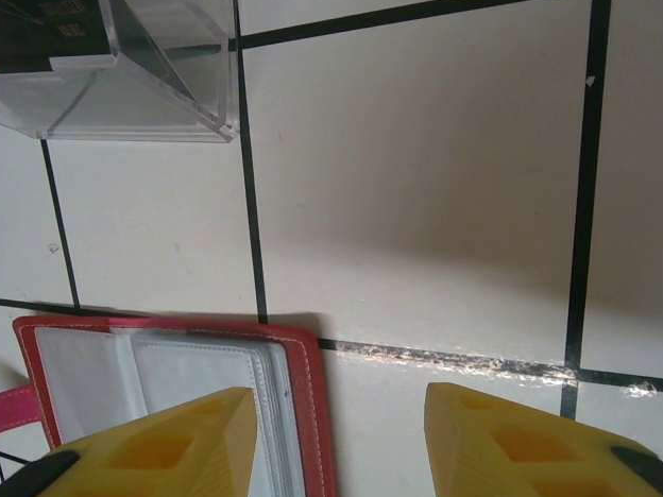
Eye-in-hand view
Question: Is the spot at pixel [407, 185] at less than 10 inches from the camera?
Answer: yes

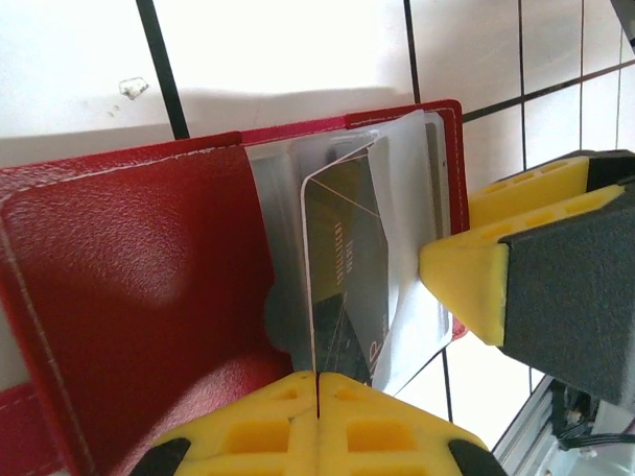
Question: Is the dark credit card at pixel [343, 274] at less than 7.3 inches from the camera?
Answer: yes

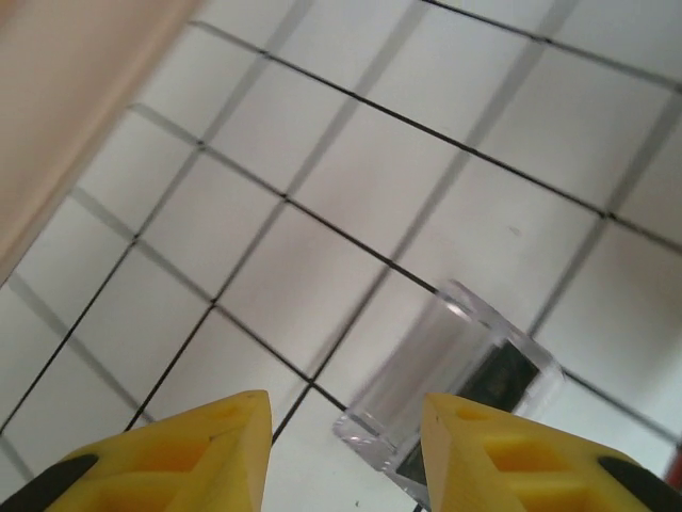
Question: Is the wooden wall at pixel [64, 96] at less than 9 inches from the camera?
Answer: no

